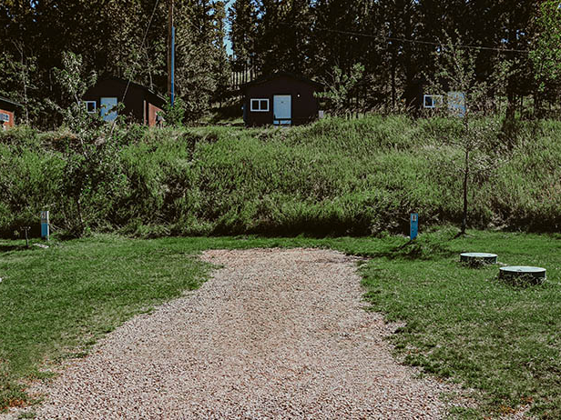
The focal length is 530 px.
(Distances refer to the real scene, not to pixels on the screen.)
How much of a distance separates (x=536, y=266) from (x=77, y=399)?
10166 mm

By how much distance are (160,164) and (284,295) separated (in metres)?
14.5

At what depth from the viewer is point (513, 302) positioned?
878cm

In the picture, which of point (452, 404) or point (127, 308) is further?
point (127, 308)

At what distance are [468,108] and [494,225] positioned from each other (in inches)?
179

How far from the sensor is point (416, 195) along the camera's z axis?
2037 centimetres

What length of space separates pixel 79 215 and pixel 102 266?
650cm

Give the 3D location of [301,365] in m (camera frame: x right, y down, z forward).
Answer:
(0.26, 1.90, 6.47)

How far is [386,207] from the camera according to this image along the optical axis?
19797mm

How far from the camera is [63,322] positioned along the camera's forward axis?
8265 millimetres

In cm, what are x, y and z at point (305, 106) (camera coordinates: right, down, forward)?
(166, -690, 3557)

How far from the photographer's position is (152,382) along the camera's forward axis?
594cm

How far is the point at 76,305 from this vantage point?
9.31m

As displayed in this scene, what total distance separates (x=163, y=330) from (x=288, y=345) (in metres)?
1.99

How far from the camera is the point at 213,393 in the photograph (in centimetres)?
562

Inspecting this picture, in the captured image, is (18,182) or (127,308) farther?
(18,182)

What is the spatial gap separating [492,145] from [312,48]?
2726cm

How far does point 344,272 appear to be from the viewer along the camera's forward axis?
40.9 feet

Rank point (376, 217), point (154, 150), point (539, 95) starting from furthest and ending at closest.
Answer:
1. point (539, 95)
2. point (154, 150)
3. point (376, 217)

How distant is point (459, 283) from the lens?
414 inches

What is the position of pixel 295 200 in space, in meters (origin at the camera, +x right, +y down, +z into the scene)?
(0.58, -0.37, 20.84)

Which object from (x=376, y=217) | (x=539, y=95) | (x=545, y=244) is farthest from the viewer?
(x=539, y=95)

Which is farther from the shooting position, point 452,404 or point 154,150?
point 154,150
